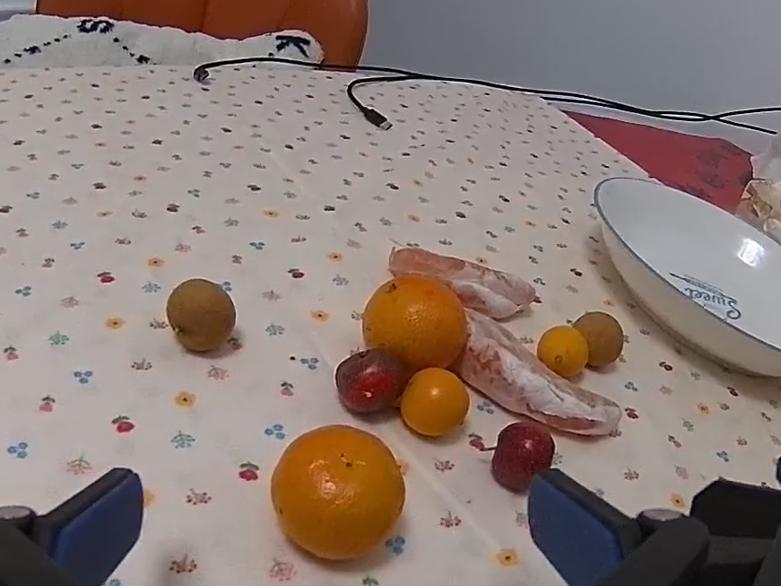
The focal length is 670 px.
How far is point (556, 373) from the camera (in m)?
0.286
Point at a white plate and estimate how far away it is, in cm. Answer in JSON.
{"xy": [715, 281], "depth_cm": 41.9}
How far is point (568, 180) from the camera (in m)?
0.517
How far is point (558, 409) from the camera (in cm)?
25.3
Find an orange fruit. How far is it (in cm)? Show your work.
Location: (337, 487)
Endpoints: (315, 429), (361, 554)
Span in the image = √((361 - 315)² + (554 - 429)²) = 133 px
Actual span ≈ 3.9 cm
Depth = focal length · actual span / span in the image = 670 · 3.9 / 133 = 19.6 cm
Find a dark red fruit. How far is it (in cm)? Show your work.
Location: (372, 378)
Endpoints: (337, 392), (407, 369)
Span in the image = √((407 - 337)² + (392 - 369)²) = 74 px
Actual span ≈ 2.7 cm
Depth = focal length · actual span / span in the image = 670 · 2.7 / 74 = 24.4 cm
